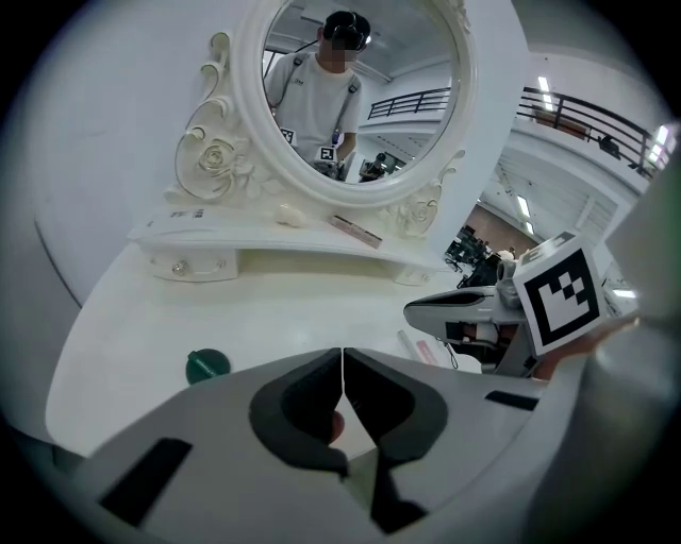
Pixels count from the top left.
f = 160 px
depth of pixel (x=378, y=289) = 39.1 cm.
pixel (x=437, y=329) distance from lens = 14.6 cm.
distance from pixel (x=283, y=140) to pixel (x=437, y=329) = 36.1 cm.
pixel (x=345, y=234) depth from viewpoint = 35.2 cm.
depth of pixel (x=408, y=234) = 47.5 cm.
